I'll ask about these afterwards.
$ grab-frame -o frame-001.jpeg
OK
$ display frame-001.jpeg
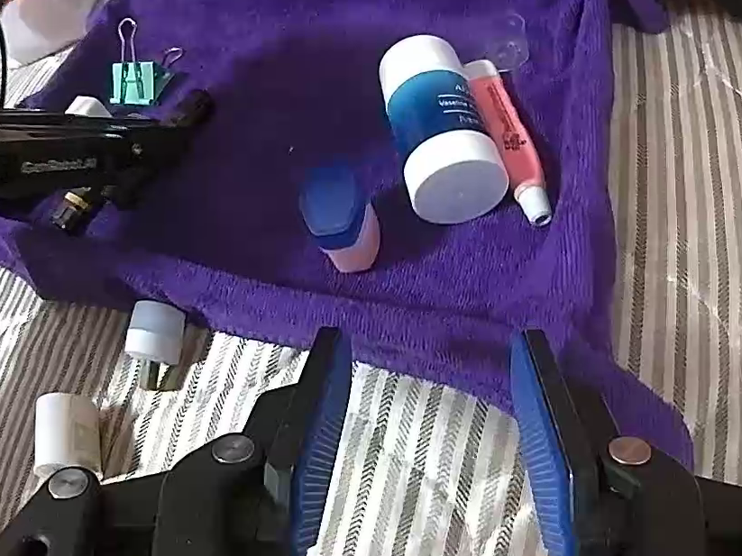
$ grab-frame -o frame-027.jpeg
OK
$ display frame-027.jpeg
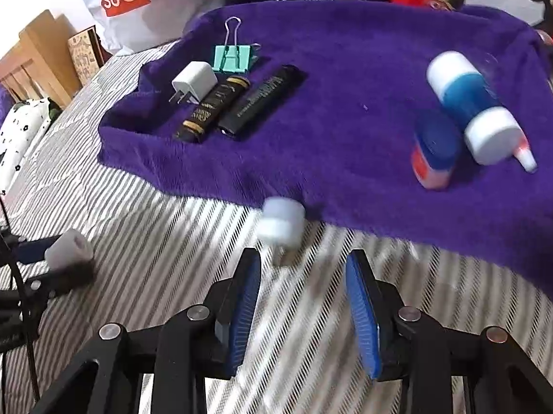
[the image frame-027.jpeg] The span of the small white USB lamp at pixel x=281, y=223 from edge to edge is 2.3 centimetres.
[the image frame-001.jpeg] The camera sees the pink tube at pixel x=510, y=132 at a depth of 21.5 centimetres.
